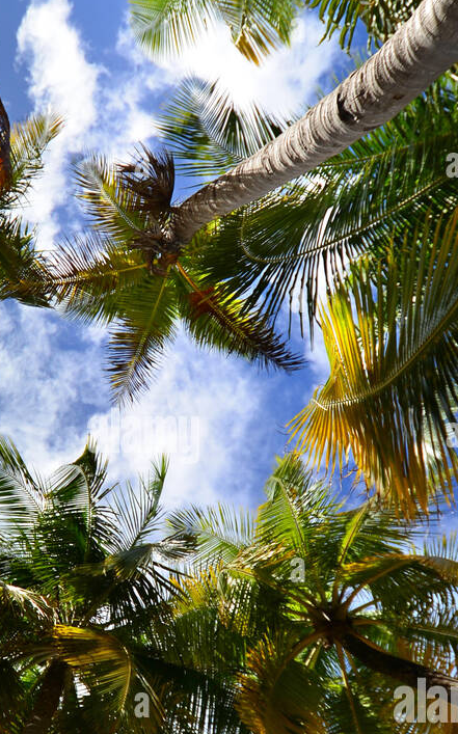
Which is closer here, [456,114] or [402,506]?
[402,506]

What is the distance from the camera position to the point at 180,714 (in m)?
8.61

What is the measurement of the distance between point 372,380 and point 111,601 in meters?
6.27

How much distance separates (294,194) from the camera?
819 cm

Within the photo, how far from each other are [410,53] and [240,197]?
239 cm

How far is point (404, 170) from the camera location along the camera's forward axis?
7294 millimetres

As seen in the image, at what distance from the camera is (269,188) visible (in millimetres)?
6360

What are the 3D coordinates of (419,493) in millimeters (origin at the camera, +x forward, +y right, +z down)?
(4774, 1267, 876)

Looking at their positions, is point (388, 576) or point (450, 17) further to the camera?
point (388, 576)

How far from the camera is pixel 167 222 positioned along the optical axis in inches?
299

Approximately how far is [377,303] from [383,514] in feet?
16.8

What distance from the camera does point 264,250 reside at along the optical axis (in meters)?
7.96

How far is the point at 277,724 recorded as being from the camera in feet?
23.7

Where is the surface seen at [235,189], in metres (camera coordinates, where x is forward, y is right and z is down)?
(6.50, 0.02, -1.51)

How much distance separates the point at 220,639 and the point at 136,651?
147 centimetres

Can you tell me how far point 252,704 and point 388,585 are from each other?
2533mm

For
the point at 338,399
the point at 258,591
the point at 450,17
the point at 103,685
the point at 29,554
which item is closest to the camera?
the point at 450,17

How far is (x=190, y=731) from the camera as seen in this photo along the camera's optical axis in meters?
8.58

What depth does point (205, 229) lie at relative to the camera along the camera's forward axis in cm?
938

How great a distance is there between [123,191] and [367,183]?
302 centimetres

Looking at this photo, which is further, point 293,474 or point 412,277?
point 293,474

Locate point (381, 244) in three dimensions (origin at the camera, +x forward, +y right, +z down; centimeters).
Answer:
(724, 144, -112)

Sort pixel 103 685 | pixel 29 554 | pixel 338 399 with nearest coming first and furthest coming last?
pixel 338 399 → pixel 103 685 → pixel 29 554
